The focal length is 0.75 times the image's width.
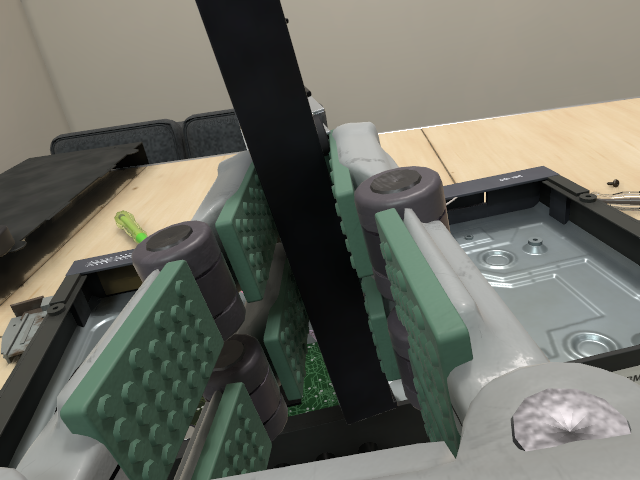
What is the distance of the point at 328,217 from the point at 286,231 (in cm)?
1.1

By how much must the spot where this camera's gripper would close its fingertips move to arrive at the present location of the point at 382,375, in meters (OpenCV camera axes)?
(0.020, 0.041, 0.023)

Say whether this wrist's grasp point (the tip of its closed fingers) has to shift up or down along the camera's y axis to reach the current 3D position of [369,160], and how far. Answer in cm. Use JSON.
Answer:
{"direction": "up", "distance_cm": 1.9}

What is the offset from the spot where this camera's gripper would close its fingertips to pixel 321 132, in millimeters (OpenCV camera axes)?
(1, -28, -13)

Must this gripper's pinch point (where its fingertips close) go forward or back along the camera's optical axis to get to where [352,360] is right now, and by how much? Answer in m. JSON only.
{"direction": "forward", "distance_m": 0.018}

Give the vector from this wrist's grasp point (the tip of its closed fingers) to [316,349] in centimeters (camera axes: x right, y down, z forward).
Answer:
(-0.2, 6.0, 14.5)

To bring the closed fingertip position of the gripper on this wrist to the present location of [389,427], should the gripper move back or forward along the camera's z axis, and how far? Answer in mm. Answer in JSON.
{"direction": "forward", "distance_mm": 66}

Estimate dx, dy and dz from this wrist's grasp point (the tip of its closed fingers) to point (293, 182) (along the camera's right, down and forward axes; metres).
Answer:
(-0.006, -0.016, -0.009)

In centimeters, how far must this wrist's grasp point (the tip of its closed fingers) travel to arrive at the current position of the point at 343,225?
3.3

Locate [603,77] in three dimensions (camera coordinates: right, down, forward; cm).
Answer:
(109.2, -62.6, 186.4)

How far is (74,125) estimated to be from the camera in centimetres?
200.3

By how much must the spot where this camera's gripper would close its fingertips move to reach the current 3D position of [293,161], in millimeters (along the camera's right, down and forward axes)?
(-6, -21, -11)

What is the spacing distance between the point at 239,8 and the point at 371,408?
12.2 cm

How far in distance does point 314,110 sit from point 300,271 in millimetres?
43

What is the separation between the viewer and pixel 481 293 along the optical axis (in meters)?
0.062

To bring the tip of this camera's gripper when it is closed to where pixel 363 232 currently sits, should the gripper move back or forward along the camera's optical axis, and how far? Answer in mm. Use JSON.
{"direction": "back", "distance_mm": 40}

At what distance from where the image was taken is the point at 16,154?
1.672 meters

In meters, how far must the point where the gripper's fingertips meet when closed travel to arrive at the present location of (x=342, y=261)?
0.008

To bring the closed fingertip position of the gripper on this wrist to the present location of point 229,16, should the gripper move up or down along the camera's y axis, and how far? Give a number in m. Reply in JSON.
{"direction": "up", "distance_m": 0.049}

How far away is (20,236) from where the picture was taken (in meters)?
0.437
